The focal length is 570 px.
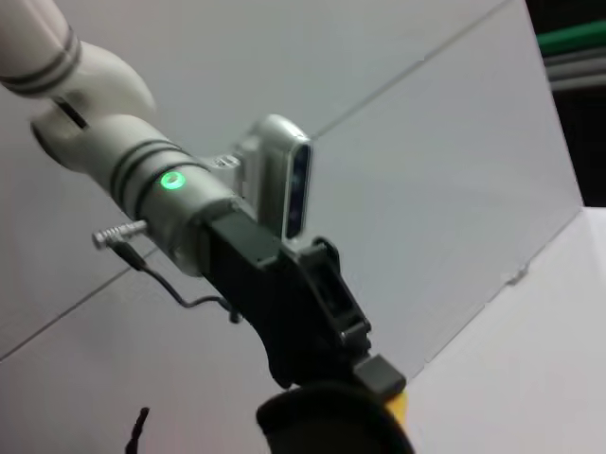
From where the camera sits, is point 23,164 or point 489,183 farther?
point 489,183

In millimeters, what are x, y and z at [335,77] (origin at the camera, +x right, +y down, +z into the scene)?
(31, -182, 687)

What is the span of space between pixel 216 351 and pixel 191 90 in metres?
0.301

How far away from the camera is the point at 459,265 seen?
85.3 centimetres

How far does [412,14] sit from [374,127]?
0.149 meters

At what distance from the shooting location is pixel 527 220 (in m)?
0.917

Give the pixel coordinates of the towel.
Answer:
(331, 422)

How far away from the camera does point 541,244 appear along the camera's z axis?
0.944 metres

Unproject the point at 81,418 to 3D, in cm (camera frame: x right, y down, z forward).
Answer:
(-24.0, 20.0, 61.0)

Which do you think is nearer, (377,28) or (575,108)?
(377,28)

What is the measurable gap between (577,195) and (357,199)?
1.505ft

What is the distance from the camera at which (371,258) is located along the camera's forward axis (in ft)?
2.512

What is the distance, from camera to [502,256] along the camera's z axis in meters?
0.899

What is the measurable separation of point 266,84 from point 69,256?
27.9 centimetres

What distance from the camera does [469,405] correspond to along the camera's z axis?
2.397 feet

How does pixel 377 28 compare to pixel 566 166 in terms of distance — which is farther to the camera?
pixel 566 166

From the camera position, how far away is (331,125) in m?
0.696

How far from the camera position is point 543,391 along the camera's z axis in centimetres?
69.2
